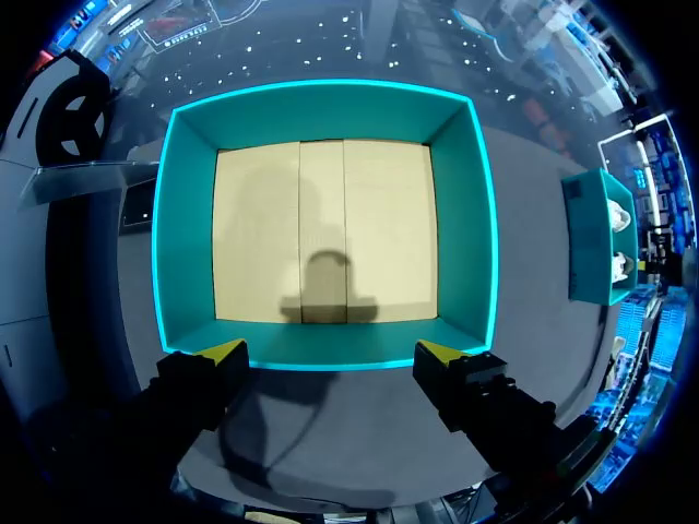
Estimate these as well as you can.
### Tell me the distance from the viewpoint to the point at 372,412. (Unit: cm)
~34.3 cm

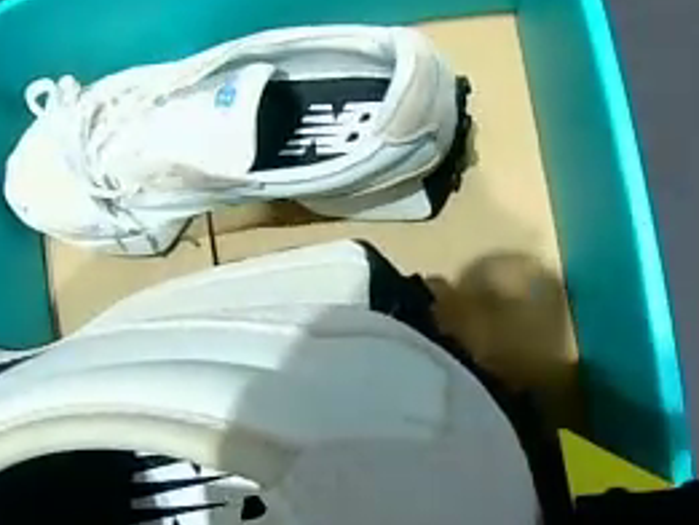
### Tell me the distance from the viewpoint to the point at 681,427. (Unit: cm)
~18.4 cm

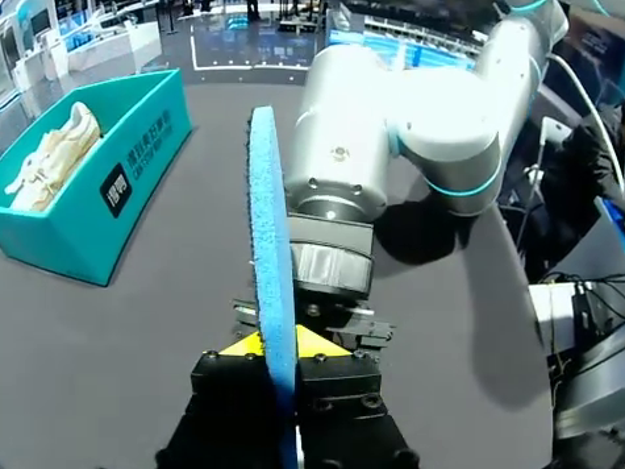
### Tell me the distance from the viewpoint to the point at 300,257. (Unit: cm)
~16.2 cm

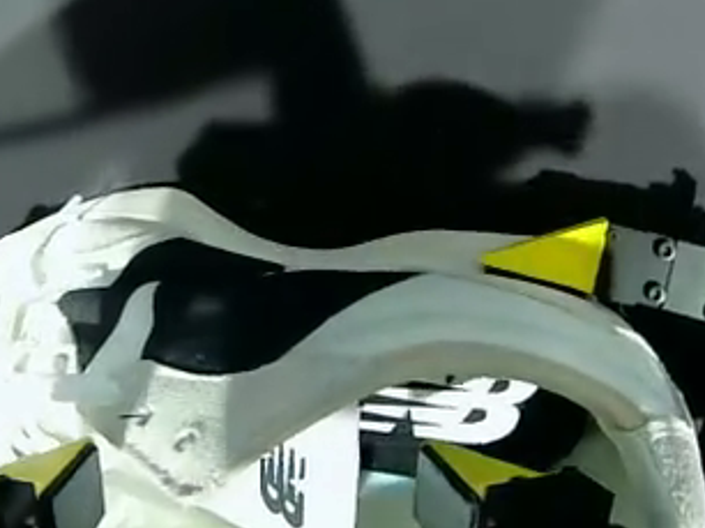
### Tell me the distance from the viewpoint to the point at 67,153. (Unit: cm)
~18.2 cm

